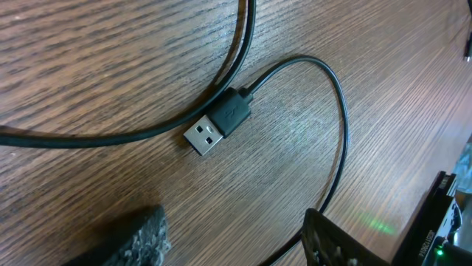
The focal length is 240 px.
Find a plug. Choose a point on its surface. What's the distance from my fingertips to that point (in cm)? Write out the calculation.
Where the fingertips would meet: at (234, 218), depth ≈ 9.5 cm
Plug: at (230, 111), depth ≈ 10.2 cm
Forward = object depth - fingertip depth = 10.2 - 9.5 = 0.7 cm
Right of the fingertips ≈ -0.2 cm
Down from the fingertips ≈ -4.3 cm
Distance = √(forward² + right² + down²) = √(0.7² + (-0.2)² + (-4.3)²) = 4.4 cm
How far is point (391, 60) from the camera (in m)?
0.206
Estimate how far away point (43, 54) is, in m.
0.067
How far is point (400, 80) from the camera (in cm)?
22.4
